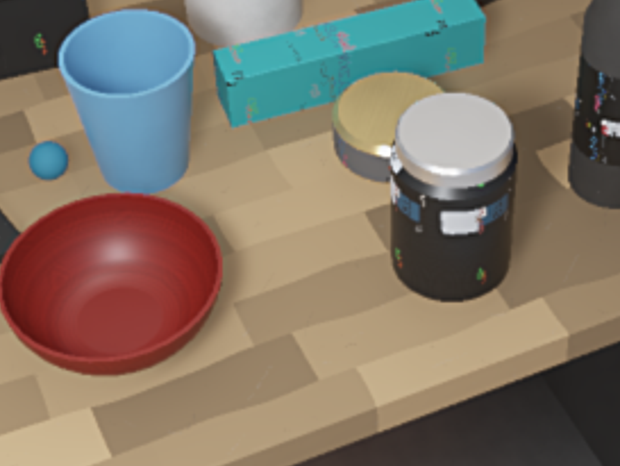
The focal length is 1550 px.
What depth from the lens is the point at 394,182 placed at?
0.939 meters

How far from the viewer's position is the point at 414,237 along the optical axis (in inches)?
37.33

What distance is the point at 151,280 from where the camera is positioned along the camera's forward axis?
39.51 inches

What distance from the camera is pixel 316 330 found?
3.200 ft

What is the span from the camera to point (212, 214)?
1.049 m

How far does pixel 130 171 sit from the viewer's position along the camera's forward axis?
1044 millimetres

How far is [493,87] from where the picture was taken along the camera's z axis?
1.125m
